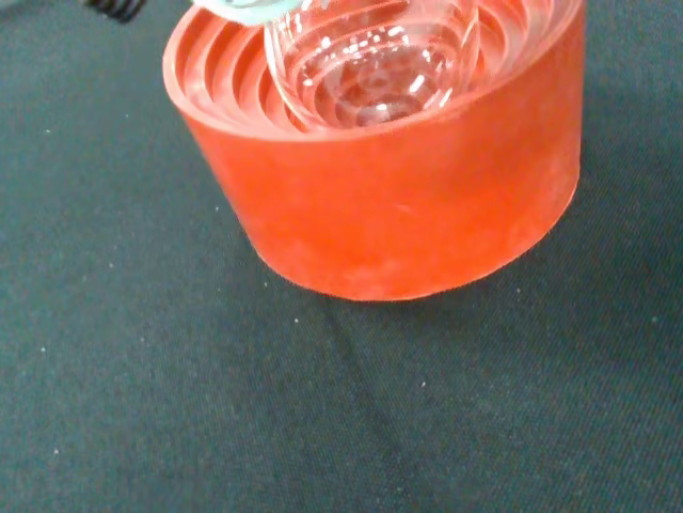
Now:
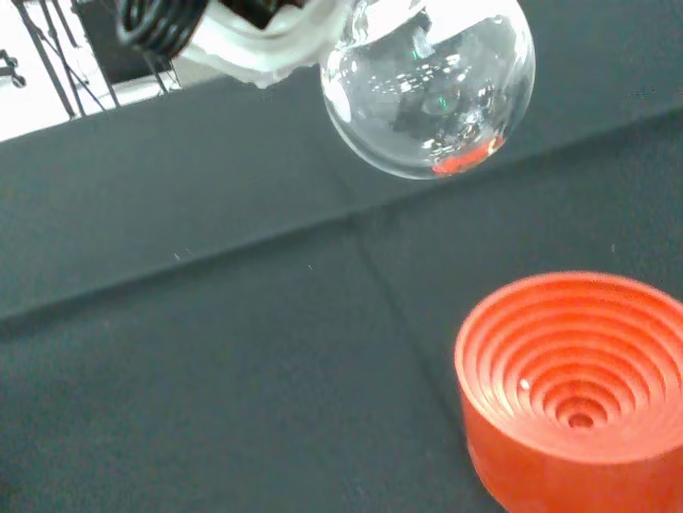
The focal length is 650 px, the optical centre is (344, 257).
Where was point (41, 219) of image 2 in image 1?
out of view
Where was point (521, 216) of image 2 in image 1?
out of view
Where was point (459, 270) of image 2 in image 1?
out of view
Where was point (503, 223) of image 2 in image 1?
out of view
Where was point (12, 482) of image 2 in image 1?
out of view
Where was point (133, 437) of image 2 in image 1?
out of view
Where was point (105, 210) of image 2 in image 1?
out of view
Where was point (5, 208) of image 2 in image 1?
out of view
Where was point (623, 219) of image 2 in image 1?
out of view
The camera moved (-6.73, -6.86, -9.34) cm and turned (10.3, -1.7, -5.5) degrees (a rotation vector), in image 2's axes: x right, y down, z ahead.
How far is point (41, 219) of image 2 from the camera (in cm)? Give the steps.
Match in image 1: out of view, so can't triangulate
Depth by eye: about 51.8 cm
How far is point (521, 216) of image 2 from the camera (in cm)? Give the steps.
Match in image 1: out of view, so can't triangulate
Depth by eye: about 40.4 cm
